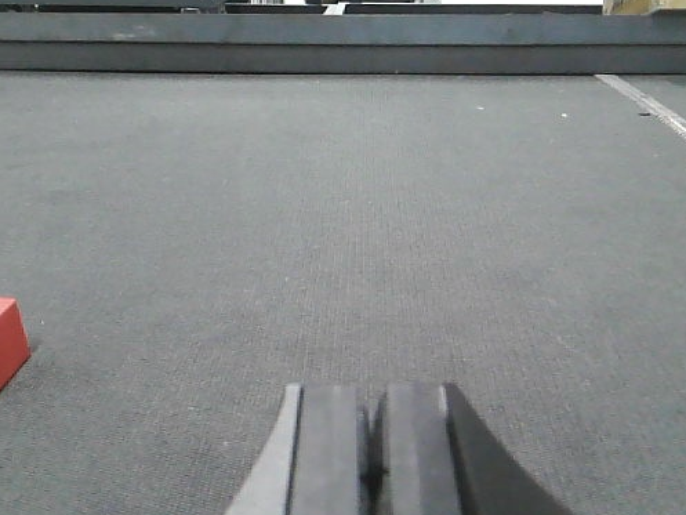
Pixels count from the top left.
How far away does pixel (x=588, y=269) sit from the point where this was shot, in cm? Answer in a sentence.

Looking through the camera, pixel (x=588, y=269) is about 45.1 cm away.

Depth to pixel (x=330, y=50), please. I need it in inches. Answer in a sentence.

Pixel (x=330, y=50) appears at a camera distance of 37.4 in.

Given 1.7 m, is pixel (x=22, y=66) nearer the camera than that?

yes

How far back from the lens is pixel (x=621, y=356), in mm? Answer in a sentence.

From the lens, pixel (x=621, y=356) is about 363 mm away.

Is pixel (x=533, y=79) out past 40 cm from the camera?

yes

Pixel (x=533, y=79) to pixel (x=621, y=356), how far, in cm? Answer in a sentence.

The segment joining pixel (x=533, y=79) and pixel (x=621, y=356) has a length of 64.7 cm.

